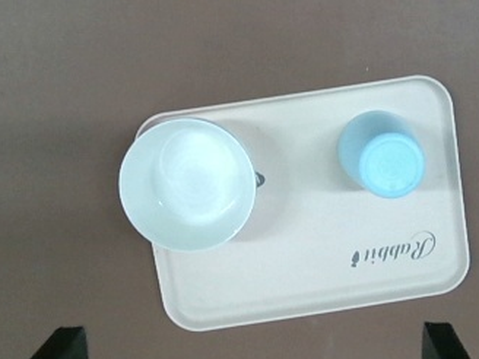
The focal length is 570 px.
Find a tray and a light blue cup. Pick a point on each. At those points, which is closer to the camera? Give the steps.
Tray: at (323, 245), depth ≈ 55.9 cm
Light blue cup: at (381, 158), depth ≈ 45.2 cm
Comparison: 45.2 < 55.9
Answer: light blue cup
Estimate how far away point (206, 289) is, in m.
0.561
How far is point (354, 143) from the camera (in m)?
0.490
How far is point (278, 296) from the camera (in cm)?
56.3
